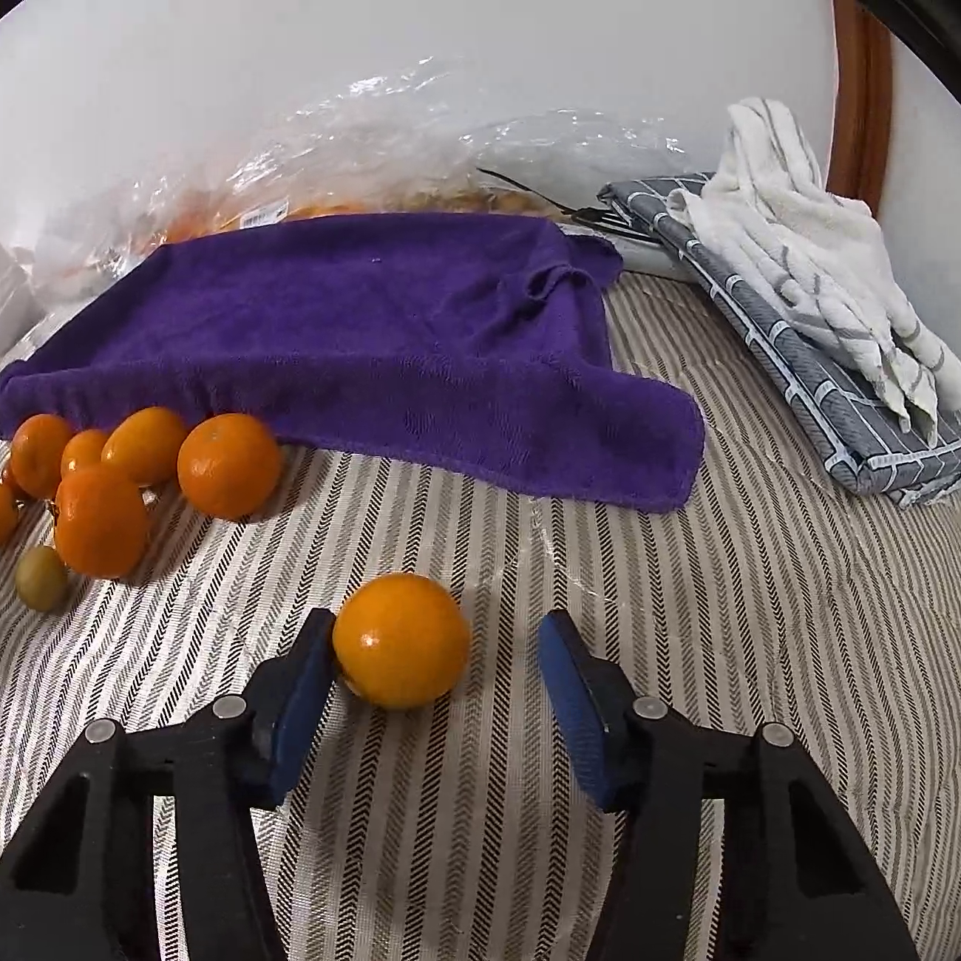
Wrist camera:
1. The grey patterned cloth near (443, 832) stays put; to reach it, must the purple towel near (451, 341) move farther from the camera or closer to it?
Closer
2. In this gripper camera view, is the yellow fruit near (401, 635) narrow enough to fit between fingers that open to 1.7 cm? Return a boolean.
False
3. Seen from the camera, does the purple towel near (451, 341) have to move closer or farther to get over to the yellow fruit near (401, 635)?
Closer
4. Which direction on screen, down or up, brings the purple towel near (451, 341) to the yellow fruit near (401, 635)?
Down
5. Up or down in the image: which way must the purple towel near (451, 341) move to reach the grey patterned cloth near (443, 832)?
Down
